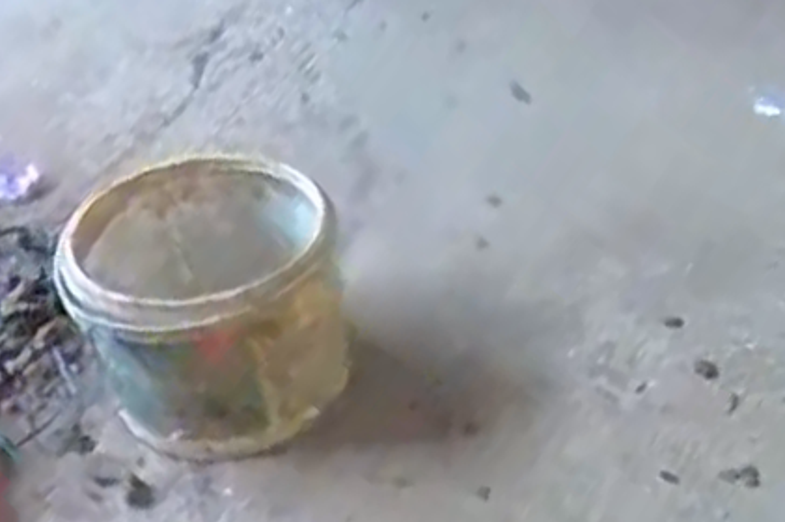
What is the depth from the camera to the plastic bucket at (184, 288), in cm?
77.8
